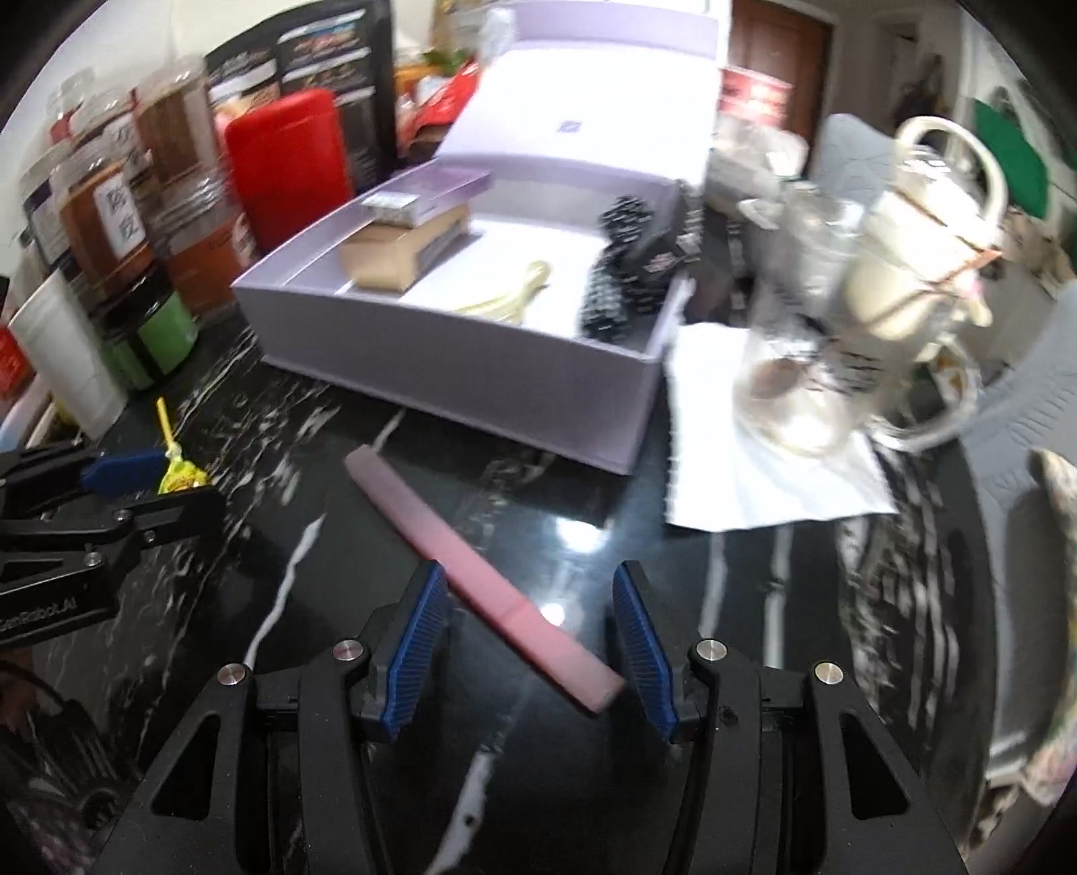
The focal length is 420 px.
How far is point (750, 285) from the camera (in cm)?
26.1
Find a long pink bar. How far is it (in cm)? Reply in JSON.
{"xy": [585, 678], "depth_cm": 11.6}
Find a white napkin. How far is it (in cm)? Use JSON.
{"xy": [731, 481], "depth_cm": 16.0}
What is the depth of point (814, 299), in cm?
11.1
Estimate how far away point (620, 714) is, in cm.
11.2
